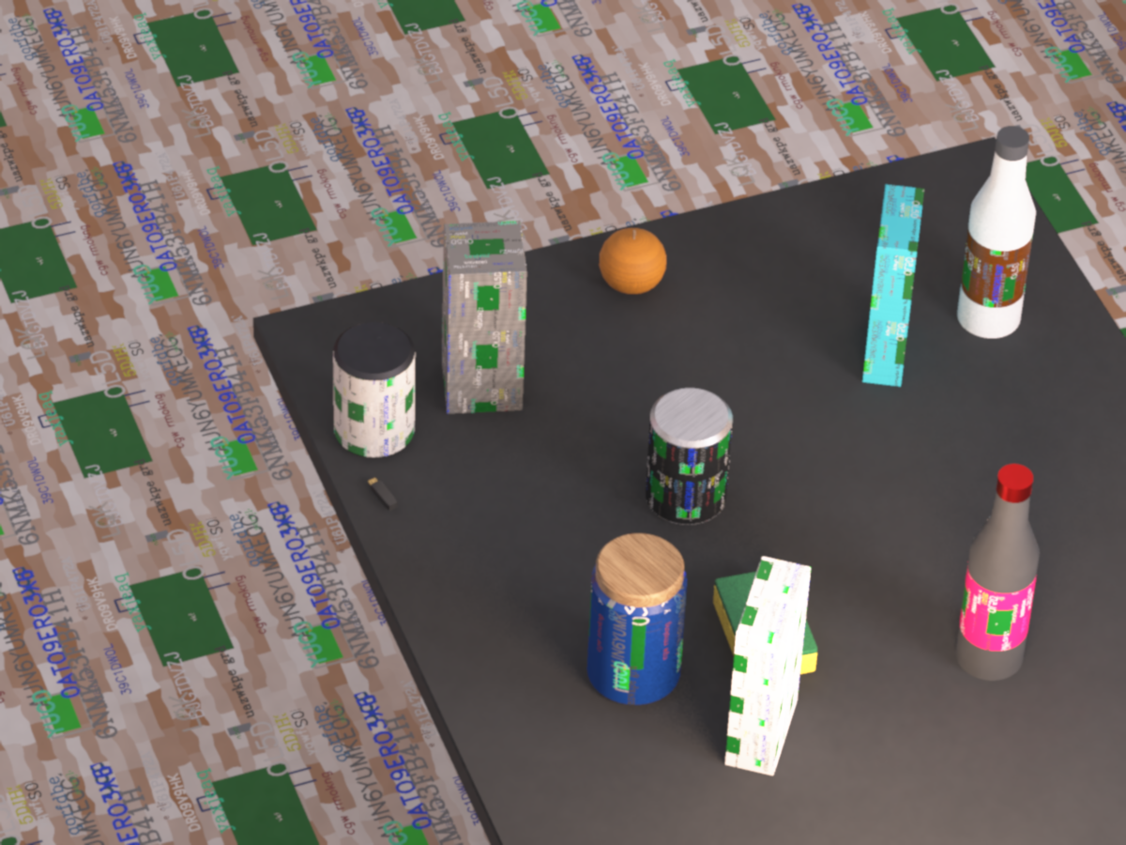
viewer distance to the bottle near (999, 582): 3.91 meters
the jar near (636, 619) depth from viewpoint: 3.88 meters
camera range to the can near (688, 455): 4.05 meters
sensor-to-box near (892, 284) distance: 4.16 meters
